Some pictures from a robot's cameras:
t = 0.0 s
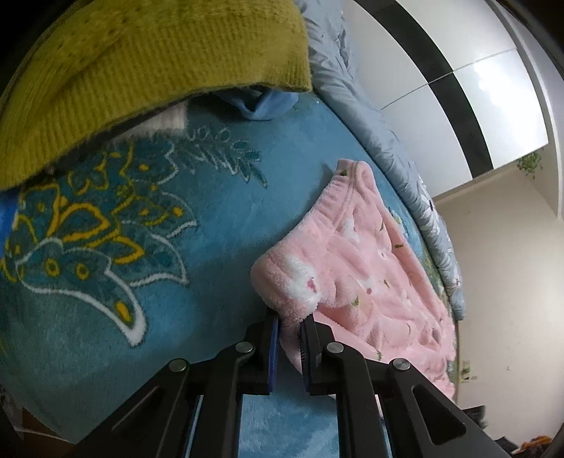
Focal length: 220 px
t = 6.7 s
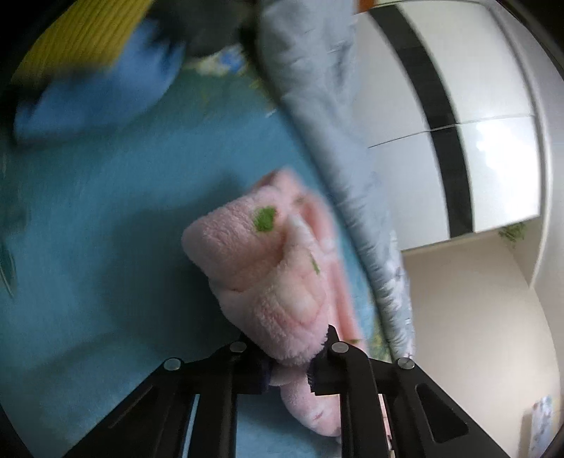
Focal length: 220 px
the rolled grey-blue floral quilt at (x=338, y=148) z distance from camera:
39.1 cm.
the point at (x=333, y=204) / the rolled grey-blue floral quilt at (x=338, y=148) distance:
11.7 cm.
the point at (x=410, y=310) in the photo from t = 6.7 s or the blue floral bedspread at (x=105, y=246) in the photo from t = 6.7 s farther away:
The point at (x=410, y=310) in the photo from t = 6.7 s.
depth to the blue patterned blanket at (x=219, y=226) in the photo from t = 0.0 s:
14.9 cm.
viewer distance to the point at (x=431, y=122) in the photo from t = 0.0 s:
126.8 cm.
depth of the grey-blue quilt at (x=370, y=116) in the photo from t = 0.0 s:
54.1 cm.
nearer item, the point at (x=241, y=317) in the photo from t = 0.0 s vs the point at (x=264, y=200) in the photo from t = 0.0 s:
The point at (x=241, y=317) in the photo from t = 0.0 s.
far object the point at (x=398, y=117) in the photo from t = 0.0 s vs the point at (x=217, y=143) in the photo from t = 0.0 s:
The point at (x=398, y=117) in the photo from t = 0.0 s.
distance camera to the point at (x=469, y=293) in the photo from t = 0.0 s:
184.0 cm.
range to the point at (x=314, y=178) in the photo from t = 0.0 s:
27.6 cm.
